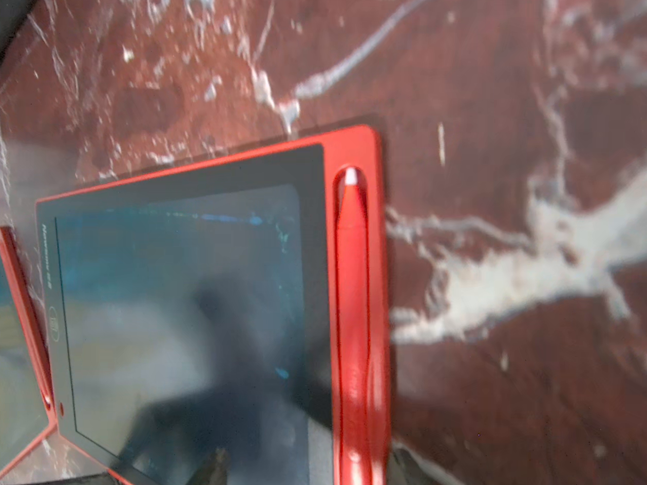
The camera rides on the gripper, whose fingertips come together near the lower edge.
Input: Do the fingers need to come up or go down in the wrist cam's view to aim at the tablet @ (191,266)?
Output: Per the wrist feed, pointing the jaws at the tablet @ (191,266) needs a move up.
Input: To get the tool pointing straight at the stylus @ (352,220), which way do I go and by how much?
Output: The planar move that aligns the end effector with the stylus @ (352,220) is 0.012 metres right and 0.058 metres up.
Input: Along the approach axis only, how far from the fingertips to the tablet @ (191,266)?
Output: Along the gripper's pointing direction, the tablet @ (191,266) lies ahead of the fingertips by 0.056 metres.
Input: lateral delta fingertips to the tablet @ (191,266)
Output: The horizontal offset in the image from the tool tip to the tablet @ (191,266) is 0.044 metres left.
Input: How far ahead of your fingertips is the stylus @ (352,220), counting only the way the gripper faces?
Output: The forward offset of the stylus @ (352,220) from the gripper's fingertips along the gripper's axis is 0.026 metres.
